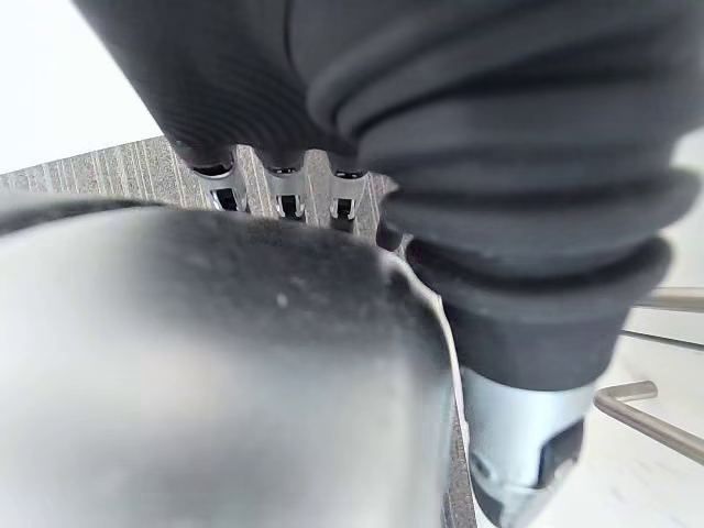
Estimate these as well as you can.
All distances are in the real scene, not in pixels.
What's the distance between pixel 85,147 and pixel 419,322? Round it. Reply in plain English.
The distance of pixel 85,147 from pixel 419,322 is about 84 centimetres.
What's the distance between pixel 528,188 and pixel 128,145? Round it. Reply in plain English.
The distance of pixel 528,188 from pixel 128,145 is about 82 centimetres.
What's the distance between pixel 88,345 and pixel 282,116? Round it. Reply in plain English.
The distance of pixel 88,345 from pixel 282,116 is about 6 centimetres.
distance camera pixel 88,345
Round it. Reply in plain English.
From the look of it, pixel 88,345 is 7 centimetres from the camera.
please estimate depth for pixel 528,188
Round it. Reply in plain English.
The picture puts pixel 528,188 at a depth of 5 centimetres.
Depth check: which is nearer the camera, pixel 128,145 or pixel 494,384? Reply in plain English.
Comparing pixel 128,145 with pixel 494,384, the nearer to the camera is pixel 494,384.
